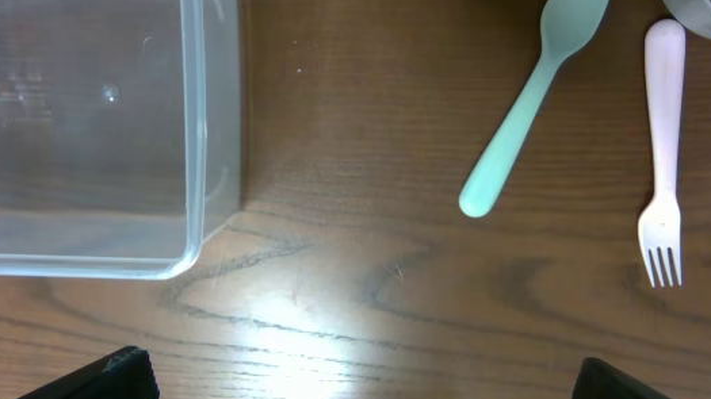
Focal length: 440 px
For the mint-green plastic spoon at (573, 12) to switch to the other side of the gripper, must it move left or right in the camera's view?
Left.
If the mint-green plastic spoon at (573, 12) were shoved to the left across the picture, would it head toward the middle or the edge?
The middle.
